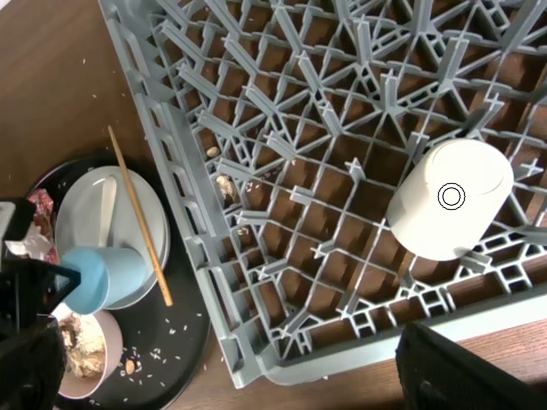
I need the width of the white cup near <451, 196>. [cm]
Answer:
About 6.6 cm
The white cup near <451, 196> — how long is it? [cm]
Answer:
About 10.3 cm
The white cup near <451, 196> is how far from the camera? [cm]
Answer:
About 25.5 cm
